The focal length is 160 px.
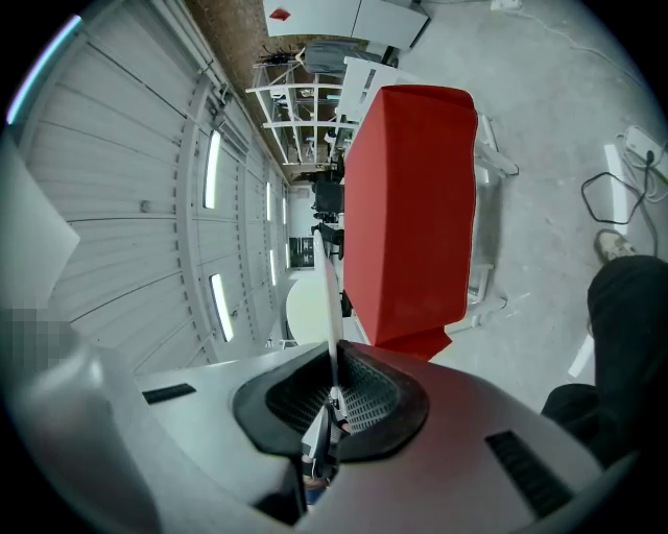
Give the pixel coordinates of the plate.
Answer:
(331, 302)

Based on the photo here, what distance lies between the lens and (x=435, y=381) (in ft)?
0.187

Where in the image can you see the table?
[412, 209]
